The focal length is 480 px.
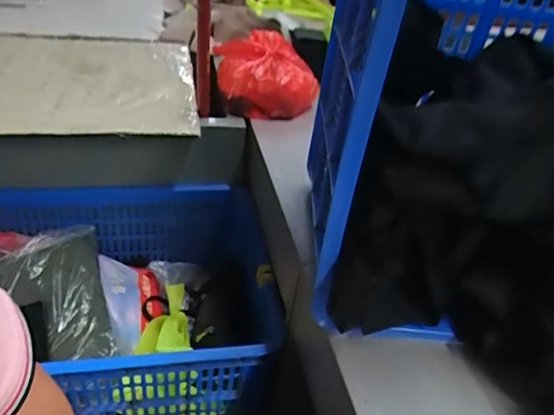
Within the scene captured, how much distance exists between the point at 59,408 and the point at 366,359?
31.1 centimetres

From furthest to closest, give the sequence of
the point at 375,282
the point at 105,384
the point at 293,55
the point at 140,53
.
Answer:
1. the point at 140,53
2. the point at 293,55
3. the point at 105,384
4. the point at 375,282

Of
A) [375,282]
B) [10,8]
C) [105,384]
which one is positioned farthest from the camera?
[10,8]

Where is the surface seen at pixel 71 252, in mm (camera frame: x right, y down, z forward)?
(-379, 82, 882)

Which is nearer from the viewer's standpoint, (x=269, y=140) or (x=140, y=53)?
(x=269, y=140)

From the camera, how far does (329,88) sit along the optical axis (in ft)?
2.205

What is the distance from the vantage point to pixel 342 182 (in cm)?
47.8

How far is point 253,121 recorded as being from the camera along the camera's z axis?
0.913 metres

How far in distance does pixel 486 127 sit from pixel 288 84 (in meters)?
0.520

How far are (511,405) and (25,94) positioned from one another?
0.931 metres

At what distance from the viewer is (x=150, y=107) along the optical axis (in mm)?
895

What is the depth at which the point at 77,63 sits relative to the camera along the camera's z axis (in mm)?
987

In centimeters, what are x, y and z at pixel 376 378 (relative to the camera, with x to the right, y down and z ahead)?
(10.6, 18.0, 50.5)

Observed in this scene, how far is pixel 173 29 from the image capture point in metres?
1.273

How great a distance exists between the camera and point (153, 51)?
43.01 inches

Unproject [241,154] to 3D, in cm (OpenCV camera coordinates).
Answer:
(-6.4, -9.6, 86.4)

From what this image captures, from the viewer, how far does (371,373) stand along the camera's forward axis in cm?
50.9

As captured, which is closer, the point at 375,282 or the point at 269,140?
the point at 375,282

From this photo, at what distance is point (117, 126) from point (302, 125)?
0.332 m

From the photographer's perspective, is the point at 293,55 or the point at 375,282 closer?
the point at 375,282

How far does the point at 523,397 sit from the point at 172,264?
73.3cm

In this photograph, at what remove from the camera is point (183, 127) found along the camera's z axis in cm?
83.7

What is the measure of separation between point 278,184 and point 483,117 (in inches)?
14.82
